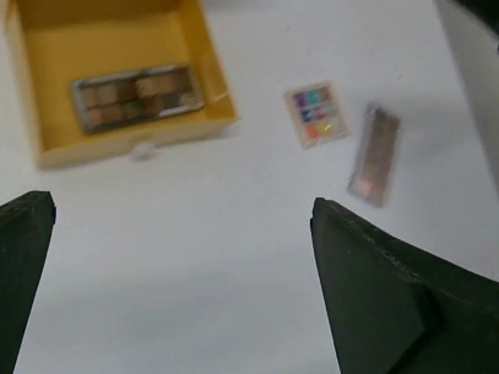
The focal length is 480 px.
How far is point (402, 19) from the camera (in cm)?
69.1
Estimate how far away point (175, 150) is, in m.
0.487
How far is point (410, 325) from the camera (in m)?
0.080
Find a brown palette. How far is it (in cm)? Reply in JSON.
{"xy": [118, 99], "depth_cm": 47.0}
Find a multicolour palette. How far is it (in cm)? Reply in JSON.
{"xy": [314, 108], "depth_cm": 57.4}
